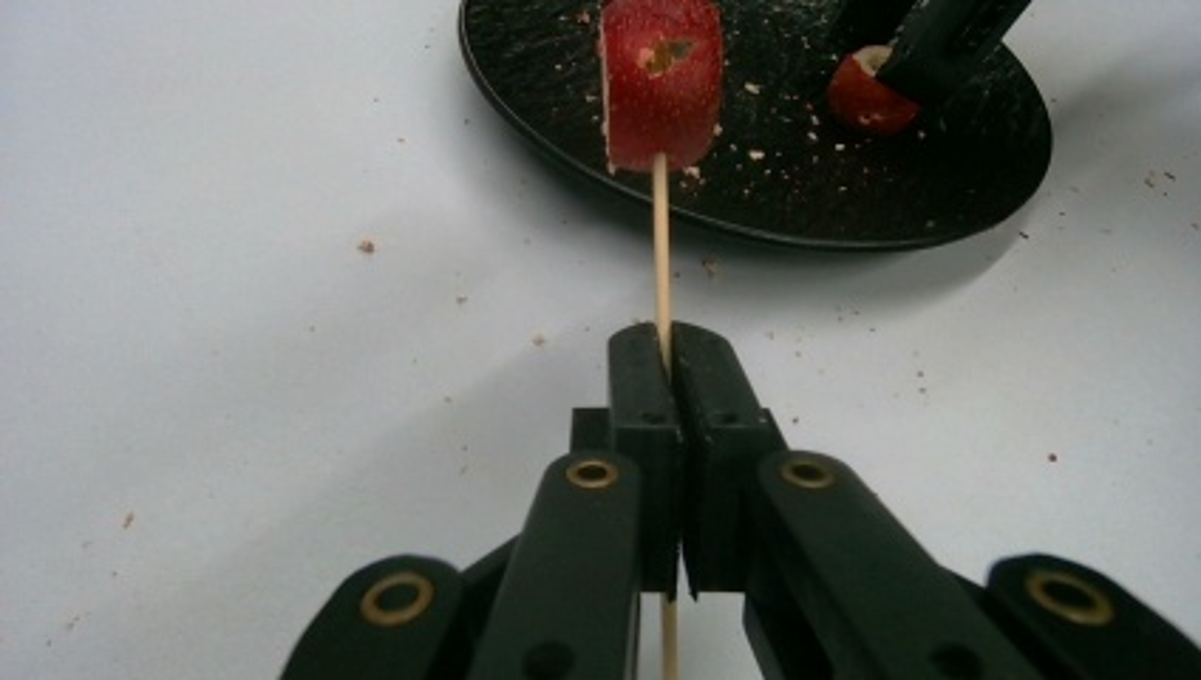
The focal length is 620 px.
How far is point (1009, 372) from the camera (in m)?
0.171
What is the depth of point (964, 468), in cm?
15.1
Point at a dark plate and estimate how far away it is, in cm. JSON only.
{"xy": [805, 185], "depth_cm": 19.0}
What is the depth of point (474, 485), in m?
0.134
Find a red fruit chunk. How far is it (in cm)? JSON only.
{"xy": [661, 35], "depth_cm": 8.5}
